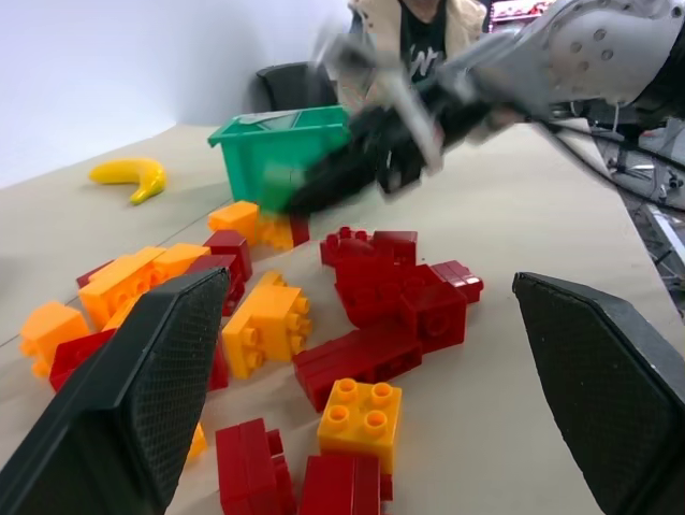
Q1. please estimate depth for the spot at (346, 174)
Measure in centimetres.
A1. 26.6

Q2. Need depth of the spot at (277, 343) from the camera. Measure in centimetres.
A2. 23.9

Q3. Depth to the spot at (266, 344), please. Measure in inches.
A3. 9.5

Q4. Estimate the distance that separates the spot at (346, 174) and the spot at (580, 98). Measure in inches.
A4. 5.9

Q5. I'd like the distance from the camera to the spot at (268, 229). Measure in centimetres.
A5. 36.9

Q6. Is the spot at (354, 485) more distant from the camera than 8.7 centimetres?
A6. yes

